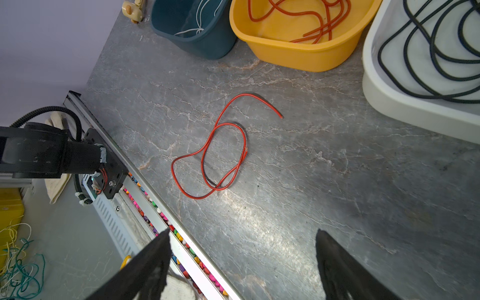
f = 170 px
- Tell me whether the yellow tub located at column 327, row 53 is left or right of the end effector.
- I'd say right.
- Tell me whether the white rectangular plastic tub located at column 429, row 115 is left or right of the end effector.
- I'd say right.
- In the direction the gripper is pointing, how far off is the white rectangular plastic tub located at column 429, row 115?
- I'd say 6.2cm.
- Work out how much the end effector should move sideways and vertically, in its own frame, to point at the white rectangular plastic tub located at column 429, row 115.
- Shift 14.6cm to the right and 4.8cm up.
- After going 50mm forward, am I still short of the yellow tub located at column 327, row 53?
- Yes
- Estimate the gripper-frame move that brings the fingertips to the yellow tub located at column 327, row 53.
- The gripper should go 9.0cm to the right, 8.8cm up and 13.2cm forward.
